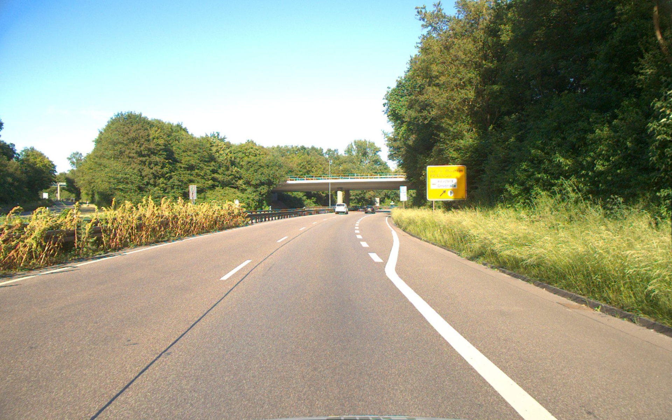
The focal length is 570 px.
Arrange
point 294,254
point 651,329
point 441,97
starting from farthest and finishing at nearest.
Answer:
point 441,97
point 294,254
point 651,329

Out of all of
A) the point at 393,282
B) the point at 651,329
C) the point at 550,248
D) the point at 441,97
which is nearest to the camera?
the point at 651,329

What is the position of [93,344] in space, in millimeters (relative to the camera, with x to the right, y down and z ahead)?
(-2474, 1315, 5640)

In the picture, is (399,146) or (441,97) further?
(399,146)

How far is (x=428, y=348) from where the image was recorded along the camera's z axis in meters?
5.98

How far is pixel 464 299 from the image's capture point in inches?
360

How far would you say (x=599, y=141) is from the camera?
19.2 m

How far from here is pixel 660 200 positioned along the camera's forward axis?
15.1 m

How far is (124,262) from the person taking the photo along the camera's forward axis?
12.4 metres

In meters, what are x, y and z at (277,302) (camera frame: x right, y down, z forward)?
(-0.95, 1.35, 8.31)

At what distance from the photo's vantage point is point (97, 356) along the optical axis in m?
5.21

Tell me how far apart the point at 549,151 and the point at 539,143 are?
126cm

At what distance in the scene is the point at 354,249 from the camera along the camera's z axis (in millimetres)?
18263

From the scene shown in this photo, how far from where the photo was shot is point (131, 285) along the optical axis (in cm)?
954

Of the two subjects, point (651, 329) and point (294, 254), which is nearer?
point (651, 329)

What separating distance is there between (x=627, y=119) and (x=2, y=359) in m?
16.9

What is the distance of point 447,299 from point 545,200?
1542cm

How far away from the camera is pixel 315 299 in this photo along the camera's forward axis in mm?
8848

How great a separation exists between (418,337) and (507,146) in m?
26.5

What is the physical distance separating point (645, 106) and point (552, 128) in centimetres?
716

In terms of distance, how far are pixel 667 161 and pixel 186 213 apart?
1962 centimetres

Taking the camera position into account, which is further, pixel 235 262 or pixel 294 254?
pixel 294 254

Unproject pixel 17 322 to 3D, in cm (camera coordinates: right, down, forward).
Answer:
(-370, 127, 645)
